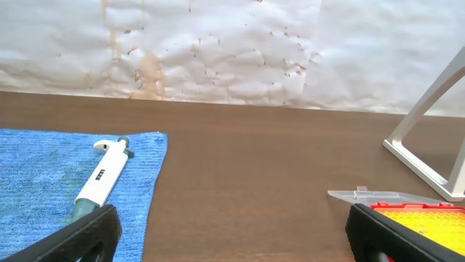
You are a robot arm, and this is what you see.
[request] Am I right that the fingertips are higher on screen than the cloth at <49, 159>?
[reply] no
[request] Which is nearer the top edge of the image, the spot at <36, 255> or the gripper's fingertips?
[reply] the gripper's fingertips
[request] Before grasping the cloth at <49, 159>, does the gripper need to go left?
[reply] yes
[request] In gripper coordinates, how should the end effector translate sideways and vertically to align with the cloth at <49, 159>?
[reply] left 293 mm, then down 127 mm
